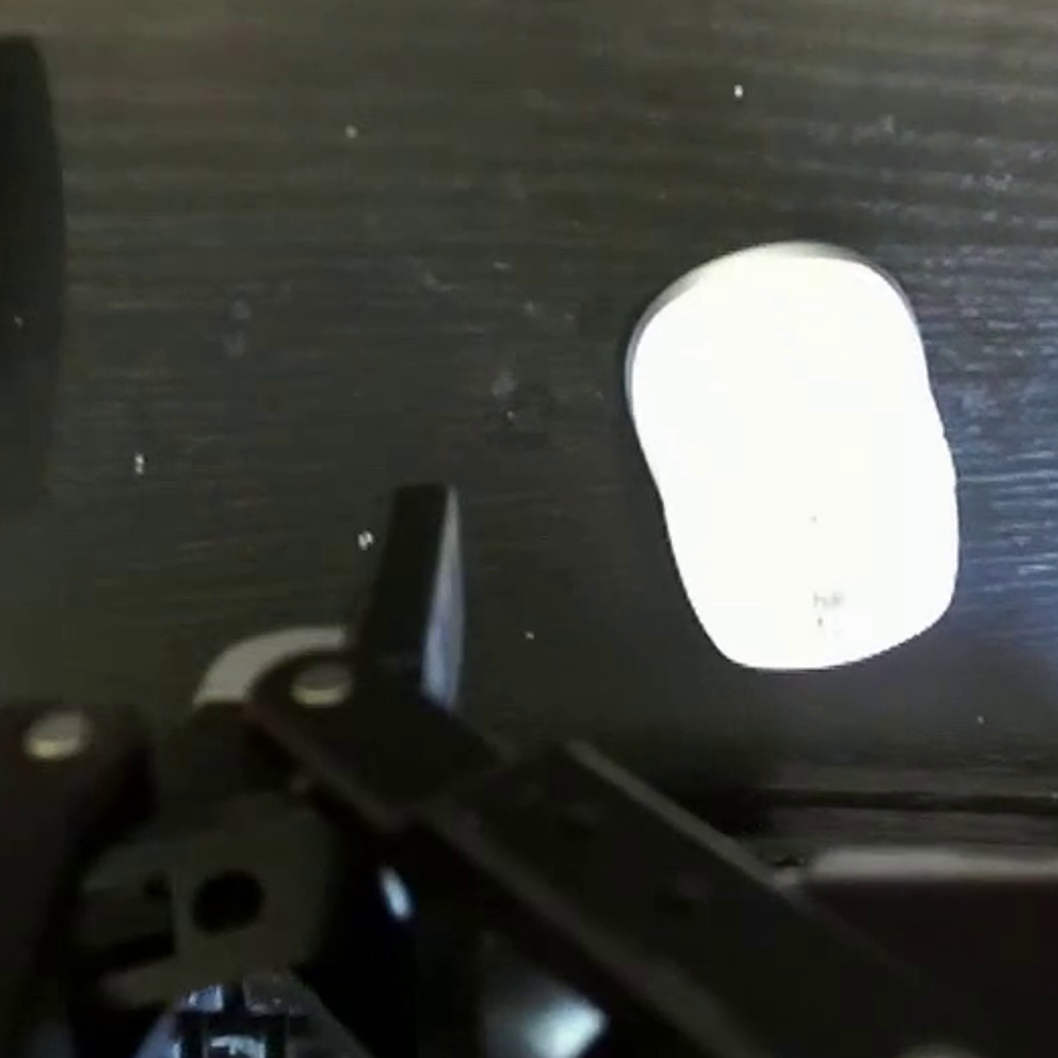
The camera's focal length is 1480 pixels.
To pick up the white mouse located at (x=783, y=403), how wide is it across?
6.1 cm

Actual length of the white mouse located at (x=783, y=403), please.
9.3 cm

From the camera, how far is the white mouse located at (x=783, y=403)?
30.4 cm

